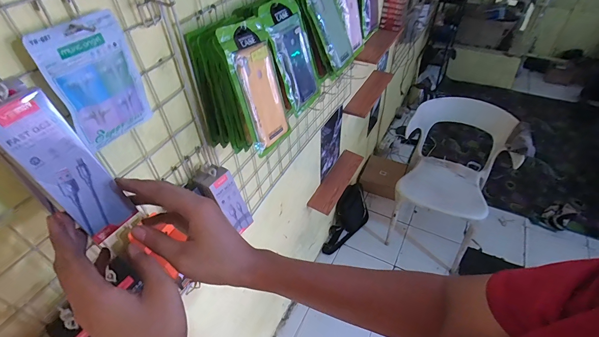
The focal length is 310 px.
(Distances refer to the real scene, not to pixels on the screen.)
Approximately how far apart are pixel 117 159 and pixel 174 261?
22.0cm

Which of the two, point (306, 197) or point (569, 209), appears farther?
point (569, 209)

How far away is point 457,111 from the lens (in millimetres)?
1482

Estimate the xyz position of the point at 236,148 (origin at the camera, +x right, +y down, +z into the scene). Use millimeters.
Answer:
(-117, -37, 580)

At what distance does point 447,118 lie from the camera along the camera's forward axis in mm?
1537

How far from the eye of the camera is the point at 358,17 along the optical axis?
814mm

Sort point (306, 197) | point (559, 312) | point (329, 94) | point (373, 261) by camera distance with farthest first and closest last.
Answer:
point (373, 261), point (306, 197), point (329, 94), point (559, 312)

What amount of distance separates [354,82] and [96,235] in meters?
1.094

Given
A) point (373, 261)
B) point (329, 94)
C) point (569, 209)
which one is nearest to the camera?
point (329, 94)

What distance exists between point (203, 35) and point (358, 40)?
1.685 feet

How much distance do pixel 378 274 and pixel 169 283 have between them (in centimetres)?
23.5

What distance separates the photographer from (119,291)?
0.843 ft

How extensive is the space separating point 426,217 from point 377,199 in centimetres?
29.5

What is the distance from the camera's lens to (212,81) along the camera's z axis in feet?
1.646

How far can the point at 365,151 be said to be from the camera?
205.0 cm

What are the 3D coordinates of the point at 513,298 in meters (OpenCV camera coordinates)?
(0.204, 0.124, 0.296)

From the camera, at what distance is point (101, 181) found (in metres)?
0.315

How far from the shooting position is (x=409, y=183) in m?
1.470

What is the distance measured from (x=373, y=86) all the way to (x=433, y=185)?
569 mm

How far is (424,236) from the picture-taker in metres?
1.827

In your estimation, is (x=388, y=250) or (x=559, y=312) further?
(x=388, y=250)

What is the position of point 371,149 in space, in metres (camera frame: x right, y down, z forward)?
(0.476, -0.123, 2.054)

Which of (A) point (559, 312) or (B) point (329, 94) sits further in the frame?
(B) point (329, 94)
